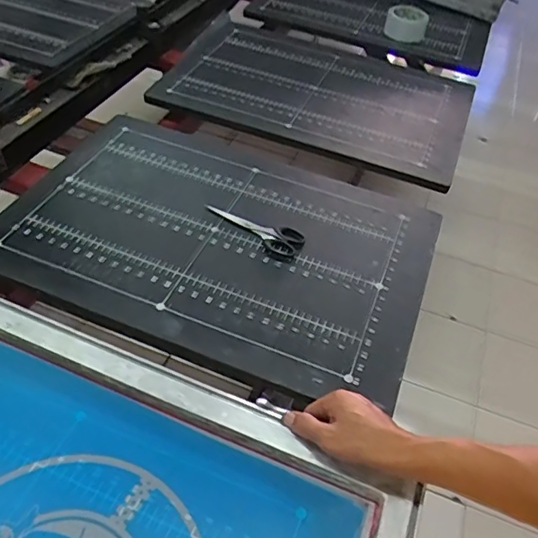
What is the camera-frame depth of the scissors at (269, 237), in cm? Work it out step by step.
Edge pixels: (206, 205), (294, 257)
Actual span across the line of sight ≈ 15.0 cm
Span in pixels = √((294 - 206)² + (257 - 205)²) = 102 px
Focal length ≈ 520 px
Depth = focal length · actual span / span in pixels = 520 · 15.0 / 102 = 76.5 cm
